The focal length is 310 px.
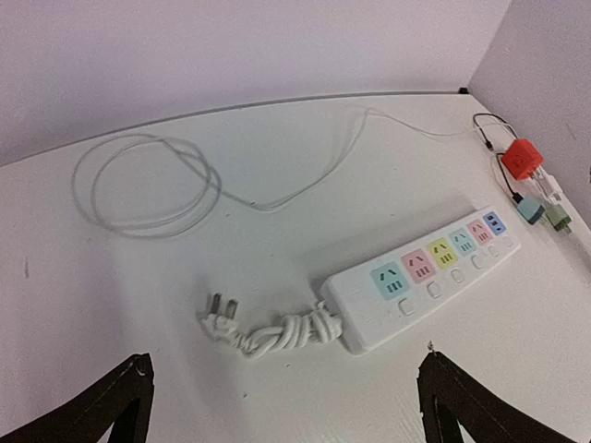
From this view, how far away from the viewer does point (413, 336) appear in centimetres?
29.1

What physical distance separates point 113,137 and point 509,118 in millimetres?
869

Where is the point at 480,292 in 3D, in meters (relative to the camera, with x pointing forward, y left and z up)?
(0.336, -0.244, -0.095)

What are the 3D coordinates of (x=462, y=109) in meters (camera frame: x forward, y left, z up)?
(0.625, -0.409, 0.248)

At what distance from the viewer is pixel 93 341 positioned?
236mm

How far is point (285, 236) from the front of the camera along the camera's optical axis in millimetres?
341

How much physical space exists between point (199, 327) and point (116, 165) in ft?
0.777

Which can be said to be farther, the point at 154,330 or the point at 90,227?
the point at 90,227

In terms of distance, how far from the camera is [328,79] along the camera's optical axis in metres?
0.531

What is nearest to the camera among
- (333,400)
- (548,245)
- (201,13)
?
(333,400)

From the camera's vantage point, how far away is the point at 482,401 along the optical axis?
0.059 meters

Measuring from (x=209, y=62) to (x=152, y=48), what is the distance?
0.087 meters

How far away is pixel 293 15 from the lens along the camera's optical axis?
0.395 metres

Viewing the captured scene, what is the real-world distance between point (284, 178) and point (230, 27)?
0.225 m

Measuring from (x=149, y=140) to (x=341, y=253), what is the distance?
0.963 feet

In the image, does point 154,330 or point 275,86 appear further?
point 275,86

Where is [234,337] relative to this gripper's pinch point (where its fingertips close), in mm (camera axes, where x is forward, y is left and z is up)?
(169, 46, -55)

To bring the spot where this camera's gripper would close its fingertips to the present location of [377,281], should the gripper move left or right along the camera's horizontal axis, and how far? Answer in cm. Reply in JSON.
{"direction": "right", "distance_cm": 8.8}

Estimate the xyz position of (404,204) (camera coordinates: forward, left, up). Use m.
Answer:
(0.402, -0.158, 0.016)

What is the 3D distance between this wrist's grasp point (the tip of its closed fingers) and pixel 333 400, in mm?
193

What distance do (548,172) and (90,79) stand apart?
3.064 ft

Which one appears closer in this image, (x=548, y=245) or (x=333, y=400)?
(x=333, y=400)

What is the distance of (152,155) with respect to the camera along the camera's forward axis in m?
0.381

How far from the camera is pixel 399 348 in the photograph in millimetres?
282

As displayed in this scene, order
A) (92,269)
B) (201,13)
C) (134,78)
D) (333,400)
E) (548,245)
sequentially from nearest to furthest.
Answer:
(333,400), (92,269), (201,13), (134,78), (548,245)

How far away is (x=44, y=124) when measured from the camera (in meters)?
0.342

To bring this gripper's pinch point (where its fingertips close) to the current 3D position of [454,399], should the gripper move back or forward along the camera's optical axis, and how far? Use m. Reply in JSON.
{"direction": "back", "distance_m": 0.025}
